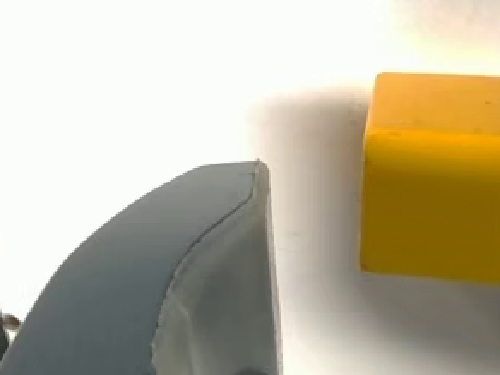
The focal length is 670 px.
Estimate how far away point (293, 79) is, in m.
0.192
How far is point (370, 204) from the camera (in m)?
0.162
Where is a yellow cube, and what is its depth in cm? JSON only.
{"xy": [452, 175], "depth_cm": 15.3}
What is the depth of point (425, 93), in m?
0.170
